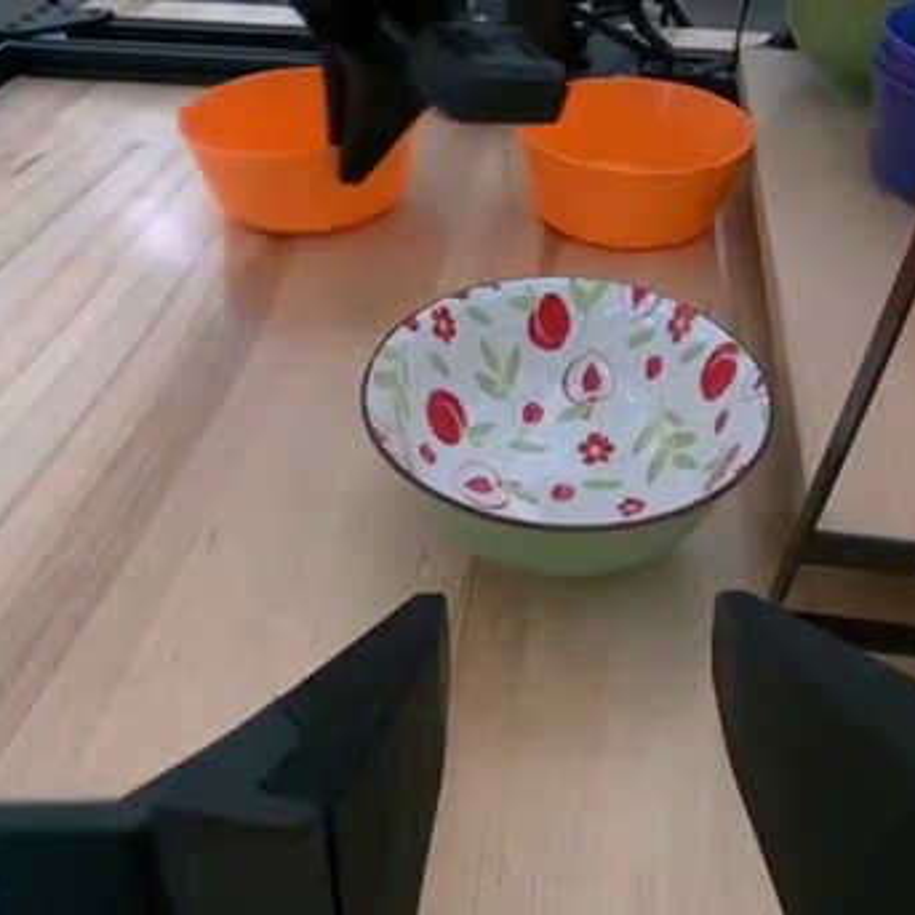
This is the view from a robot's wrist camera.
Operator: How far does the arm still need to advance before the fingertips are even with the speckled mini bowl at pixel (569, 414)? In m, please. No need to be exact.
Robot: 0.20 m
